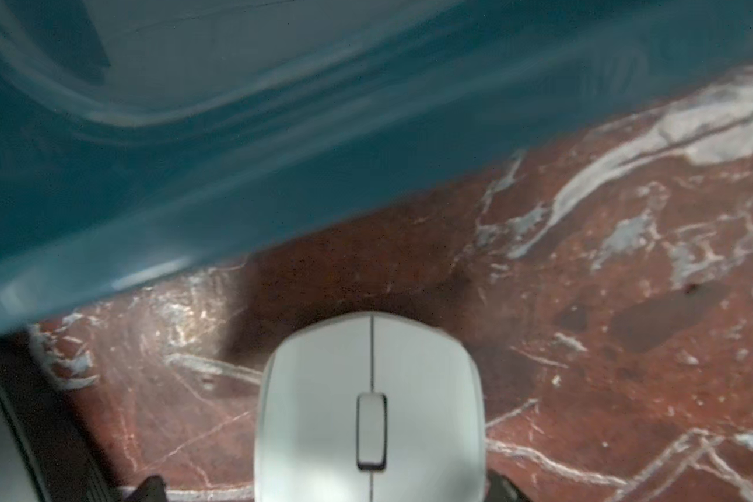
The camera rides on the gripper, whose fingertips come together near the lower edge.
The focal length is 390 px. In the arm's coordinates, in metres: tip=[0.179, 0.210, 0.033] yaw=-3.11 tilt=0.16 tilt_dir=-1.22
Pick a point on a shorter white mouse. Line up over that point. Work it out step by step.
Shorter white mouse: at (369, 473)
Going straight down, the gripper lands at: (327, 498)
Error right in the image ≈ 0.010 m
Error up in the image ≈ 0.007 m
Image right, in the arm's axes = (cos(yaw), sin(yaw)) = (cos(-3.11), sin(-3.11)) = (-1.000, -0.032)
Image up, in the arm's axes = (-sin(yaw), cos(yaw)) = (0.032, -1.000)
Move = error right · image right + error up · image up = 0.010 · (-1.000, -0.032) + 0.007 · (0.032, -1.000) = (-0.010, -0.007) m
New position = tip + move = (0.179, 0.210) + (-0.010, -0.007) = (0.169, 0.203) m
Distance to move = √((-0.010)² + (-0.007)²) = 0.012 m
Lined up before moving (within 0.02 m)? 0.012 < 0.02, so yes
